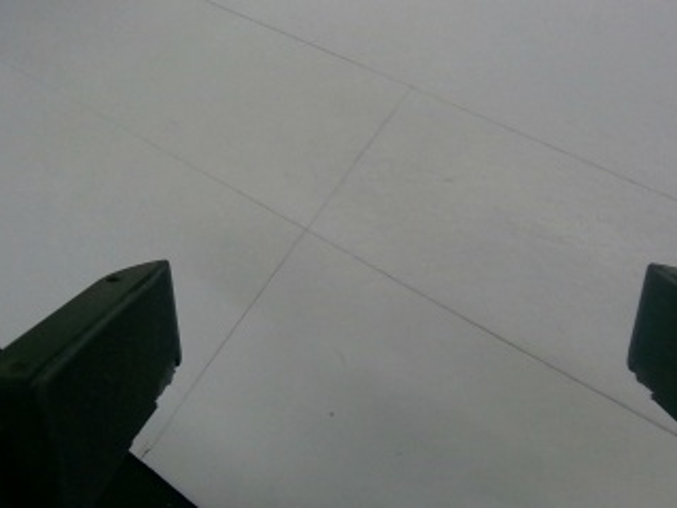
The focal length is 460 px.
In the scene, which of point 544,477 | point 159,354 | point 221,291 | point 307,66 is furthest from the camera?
point 307,66

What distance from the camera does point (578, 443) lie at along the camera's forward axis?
6.28 inches

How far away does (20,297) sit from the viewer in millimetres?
204

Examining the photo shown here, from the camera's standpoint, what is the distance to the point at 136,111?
0.239m

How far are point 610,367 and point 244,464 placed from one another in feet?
0.462

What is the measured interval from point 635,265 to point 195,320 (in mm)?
182

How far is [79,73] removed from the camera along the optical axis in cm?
25.3

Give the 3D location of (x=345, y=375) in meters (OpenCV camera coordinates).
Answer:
(0.003, 0.047, 0.177)

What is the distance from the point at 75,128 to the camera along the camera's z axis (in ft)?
0.783

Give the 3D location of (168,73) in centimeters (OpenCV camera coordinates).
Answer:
(-9.0, -9.6, 24.8)

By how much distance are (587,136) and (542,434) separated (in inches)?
5.30

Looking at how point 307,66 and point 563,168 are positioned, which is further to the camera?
point 307,66

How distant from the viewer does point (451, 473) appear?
160 millimetres

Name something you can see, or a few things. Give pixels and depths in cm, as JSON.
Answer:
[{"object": "bare table", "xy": [388, 212], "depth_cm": 20.3}]

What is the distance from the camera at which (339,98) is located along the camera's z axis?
0.755 ft

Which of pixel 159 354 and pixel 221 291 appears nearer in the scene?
pixel 159 354

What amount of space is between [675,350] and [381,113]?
17.3cm

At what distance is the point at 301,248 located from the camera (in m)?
0.200
